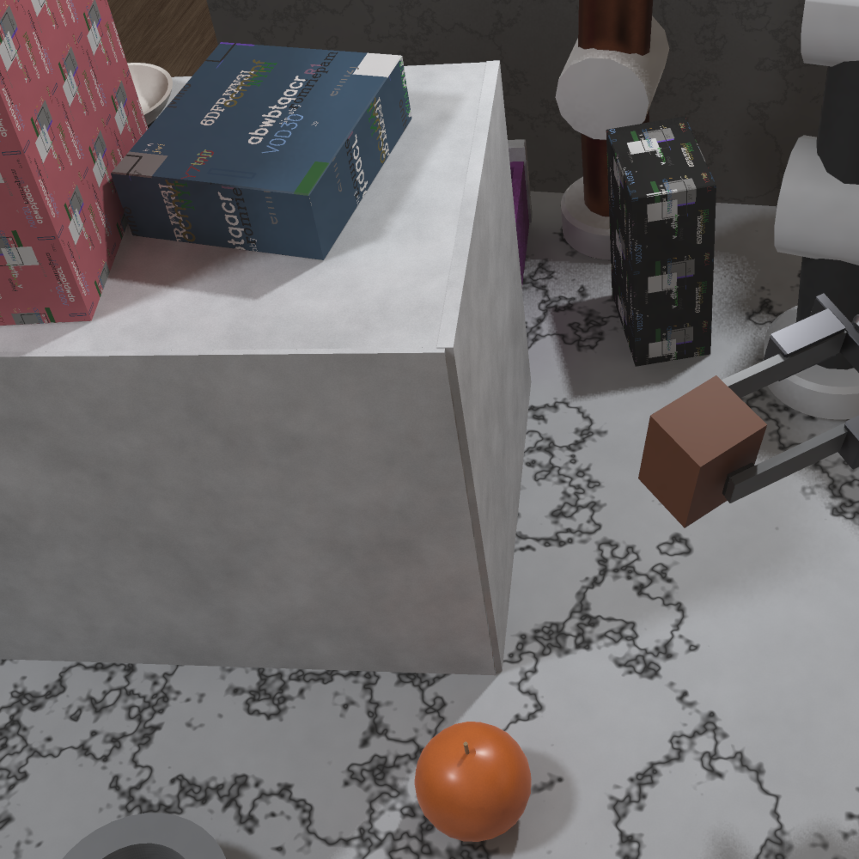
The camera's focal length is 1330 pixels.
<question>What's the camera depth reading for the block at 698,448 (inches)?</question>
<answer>Somewhere near 25.0 inches.</answer>
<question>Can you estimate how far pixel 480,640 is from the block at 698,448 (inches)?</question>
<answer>Just about 11.4 inches.</answer>
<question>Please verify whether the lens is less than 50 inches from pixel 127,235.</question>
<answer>Yep.</answer>
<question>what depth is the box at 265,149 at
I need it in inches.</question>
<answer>30.1 inches or so.</answer>
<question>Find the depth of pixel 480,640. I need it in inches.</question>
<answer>About 34.5 inches.</answer>
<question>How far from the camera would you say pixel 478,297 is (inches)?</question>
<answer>I'd say 31.0 inches.</answer>
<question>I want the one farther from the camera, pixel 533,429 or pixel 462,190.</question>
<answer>Pixel 533,429 is the more distant one.</answer>
